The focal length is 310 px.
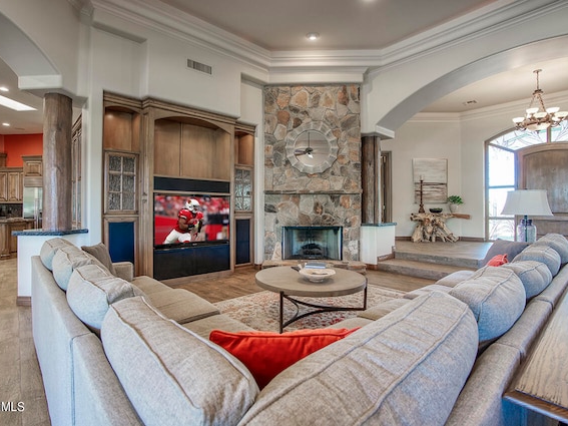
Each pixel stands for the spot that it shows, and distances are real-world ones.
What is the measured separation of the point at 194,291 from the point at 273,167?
246 centimetres

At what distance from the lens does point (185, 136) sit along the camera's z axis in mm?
4770

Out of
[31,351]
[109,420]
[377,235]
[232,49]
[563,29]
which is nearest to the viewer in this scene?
[109,420]

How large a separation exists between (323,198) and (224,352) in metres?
4.89

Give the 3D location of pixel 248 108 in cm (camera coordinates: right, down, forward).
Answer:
(-61, -178, 532)

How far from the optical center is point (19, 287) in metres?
3.42

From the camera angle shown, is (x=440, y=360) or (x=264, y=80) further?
(x=264, y=80)

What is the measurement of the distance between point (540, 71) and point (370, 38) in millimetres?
3392

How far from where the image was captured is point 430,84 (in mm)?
4946

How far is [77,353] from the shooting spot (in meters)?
0.86

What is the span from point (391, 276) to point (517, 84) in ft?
15.6

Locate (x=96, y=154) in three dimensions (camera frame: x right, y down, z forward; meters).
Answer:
(-2.32, -0.72, 3.78)

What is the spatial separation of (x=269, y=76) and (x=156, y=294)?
4330mm

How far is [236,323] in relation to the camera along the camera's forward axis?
1882mm

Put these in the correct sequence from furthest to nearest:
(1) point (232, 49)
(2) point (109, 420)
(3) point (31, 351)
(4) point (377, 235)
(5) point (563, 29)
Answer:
(4) point (377, 235)
(1) point (232, 49)
(5) point (563, 29)
(3) point (31, 351)
(2) point (109, 420)

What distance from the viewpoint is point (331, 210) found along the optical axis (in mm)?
5469

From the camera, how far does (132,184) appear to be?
13.5ft

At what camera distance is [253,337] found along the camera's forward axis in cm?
85

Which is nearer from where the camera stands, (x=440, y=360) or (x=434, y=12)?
(x=440, y=360)

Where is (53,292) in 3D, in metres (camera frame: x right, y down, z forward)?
(-1.10, 0.38, 1.45)

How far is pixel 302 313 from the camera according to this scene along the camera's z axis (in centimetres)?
322

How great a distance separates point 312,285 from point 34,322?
2.16 metres

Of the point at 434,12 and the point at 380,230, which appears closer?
the point at 434,12
